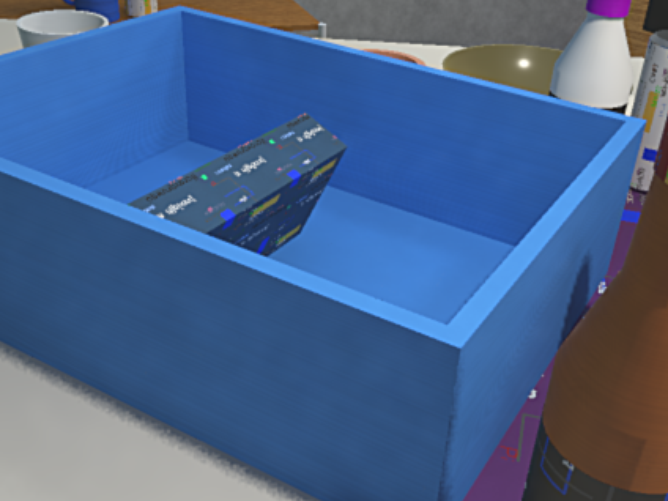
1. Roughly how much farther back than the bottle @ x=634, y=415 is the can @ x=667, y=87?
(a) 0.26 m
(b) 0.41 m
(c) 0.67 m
(b) 0.41 m
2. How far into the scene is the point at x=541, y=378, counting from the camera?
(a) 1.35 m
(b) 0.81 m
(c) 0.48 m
(c) 0.48 m
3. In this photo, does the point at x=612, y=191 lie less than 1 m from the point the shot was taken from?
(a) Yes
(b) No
(a) Yes
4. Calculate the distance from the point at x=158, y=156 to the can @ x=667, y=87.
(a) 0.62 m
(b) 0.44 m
(b) 0.44 m
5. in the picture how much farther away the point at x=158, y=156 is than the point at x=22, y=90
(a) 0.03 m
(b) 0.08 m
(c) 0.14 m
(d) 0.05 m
(c) 0.14 m
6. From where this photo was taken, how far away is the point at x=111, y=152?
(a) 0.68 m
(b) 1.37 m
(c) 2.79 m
(a) 0.68 m
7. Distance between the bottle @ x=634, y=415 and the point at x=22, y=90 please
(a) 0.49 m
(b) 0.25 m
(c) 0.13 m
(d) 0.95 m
(a) 0.49 m
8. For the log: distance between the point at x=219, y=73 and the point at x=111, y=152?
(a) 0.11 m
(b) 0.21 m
(a) 0.11 m
